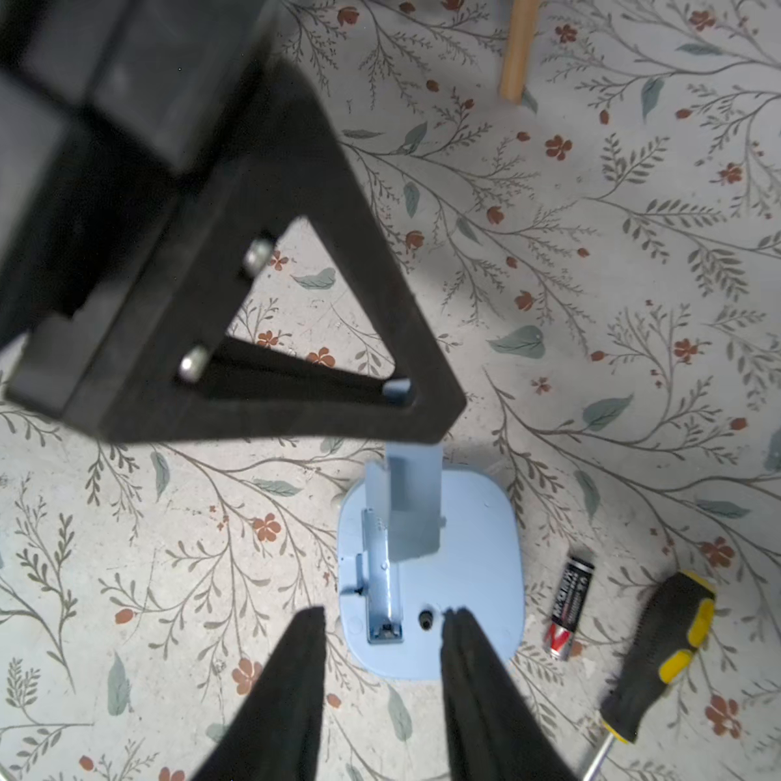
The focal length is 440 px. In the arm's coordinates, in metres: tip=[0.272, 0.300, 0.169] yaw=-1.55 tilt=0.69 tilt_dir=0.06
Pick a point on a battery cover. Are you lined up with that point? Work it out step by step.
Battery cover: at (414, 504)
Going straight down, the gripper lands at: (399, 545)
Error right in the picture ≈ 0.007 m
Error up in the picture ≈ 0.025 m
Picture right, in the arm's axes = (cos(yaw), sin(yaw)) = (cos(-1.55), sin(-1.55)) = (0.021, -1.000)
Picture up, in the arm's axes = (-sin(yaw), cos(yaw)) = (1.000, 0.021)
Move = error right × picture right + error up × picture up = 0.007 × (0.021, -1.000) + 0.025 × (1.000, 0.021) = (0.025, -0.006) m
Goal = tip + move = (0.272, 0.300) + (0.025, -0.006) = (0.297, 0.294) m
Distance to move = √(0.025² + (-0.006)²) = 0.026 m
Lined up (within 0.02 m)? 0.026 ≥ 0.02, so no
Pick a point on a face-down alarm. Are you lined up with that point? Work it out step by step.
Face-down alarm: at (478, 541)
Going straight down, the gripper lands at: (399, 545)
Error right in the picture ≈ 0.039 m
Error up in the picture ≈ 0.006 m
Picture right, in the arm's axes = (cos(yaw), sin(yaw)) = (cos(-1.55), sin(-1.55)) = (0.021, -1.000)
Picture up, in the arm's axes = (-sin(yaw), cos(yaw)) = (1.000, 0.021)
Move = error right × picture right + error up × picture up = 0.039 × (0.021, -1.000) + 0.006 × (1.000, 0.021) = (0.007, -0.039) m
Goal = tip + move = (0.272, 0.300) + (0.007, -0.039) = (0.279, 0.261) m
Distance to move = √(0.007² + (-0.039)²) = 0.040 m
Lined up (within 0.02 m)? 0.040 ≥ 0.02, so no
